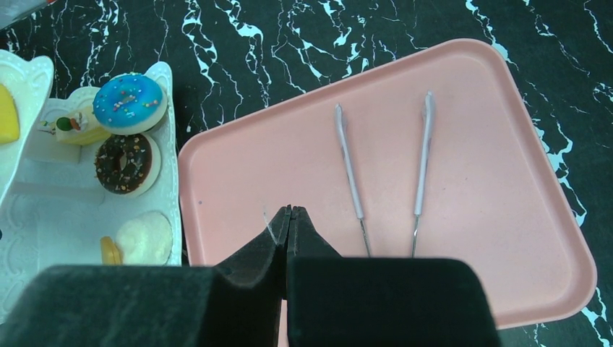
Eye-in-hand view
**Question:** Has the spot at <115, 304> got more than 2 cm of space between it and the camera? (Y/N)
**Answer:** Y

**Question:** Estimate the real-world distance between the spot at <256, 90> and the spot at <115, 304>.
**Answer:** approx. 30.5 cm

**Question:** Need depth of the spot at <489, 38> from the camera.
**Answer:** approx. 26.3 cm

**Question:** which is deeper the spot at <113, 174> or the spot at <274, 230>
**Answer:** the spot at <113, 174>

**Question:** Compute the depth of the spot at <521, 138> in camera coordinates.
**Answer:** approx. 24.1 cm

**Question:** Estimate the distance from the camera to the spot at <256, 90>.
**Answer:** approx. 31.7 cm

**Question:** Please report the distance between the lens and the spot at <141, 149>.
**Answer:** approx. 30.9 cm

